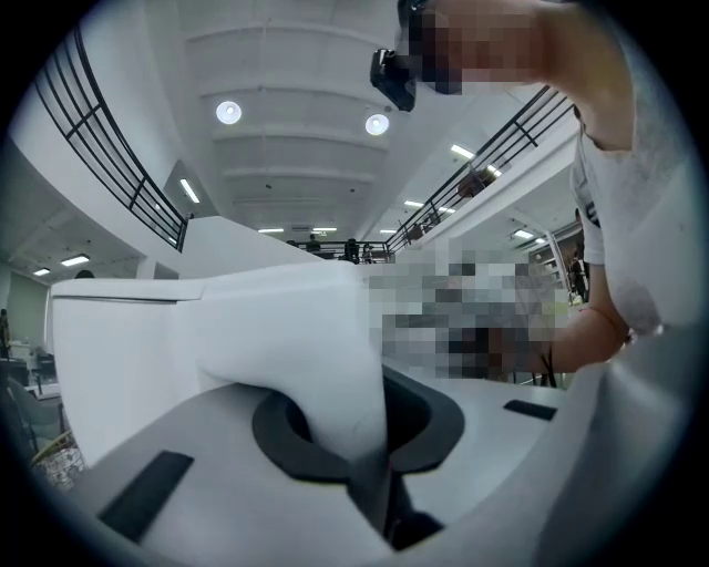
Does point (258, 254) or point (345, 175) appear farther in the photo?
point (345, 175)

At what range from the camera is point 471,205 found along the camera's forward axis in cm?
259.5

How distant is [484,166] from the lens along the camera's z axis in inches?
98.94

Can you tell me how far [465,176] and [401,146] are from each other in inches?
77.83

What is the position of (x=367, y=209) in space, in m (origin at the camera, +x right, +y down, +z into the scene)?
(0.486, -2.614, 5.794)

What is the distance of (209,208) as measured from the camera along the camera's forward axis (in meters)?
3.480

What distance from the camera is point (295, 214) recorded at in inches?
227.47

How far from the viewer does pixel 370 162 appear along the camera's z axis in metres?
4.208

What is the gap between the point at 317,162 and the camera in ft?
13.359

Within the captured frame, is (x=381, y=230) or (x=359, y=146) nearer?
(x=359, y=146)

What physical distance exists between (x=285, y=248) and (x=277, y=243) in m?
0.196

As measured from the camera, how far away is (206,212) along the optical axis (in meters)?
3.408

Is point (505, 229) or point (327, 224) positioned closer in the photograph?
point (505, 229)

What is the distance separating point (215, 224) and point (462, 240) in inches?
202.51

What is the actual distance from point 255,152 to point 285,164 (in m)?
0.889

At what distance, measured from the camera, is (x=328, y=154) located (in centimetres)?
389.8

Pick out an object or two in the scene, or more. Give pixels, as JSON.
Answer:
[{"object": "kettle handle", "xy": [321, 366]}]

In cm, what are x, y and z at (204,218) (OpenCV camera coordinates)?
(-313.6, -132.1, 269.1)
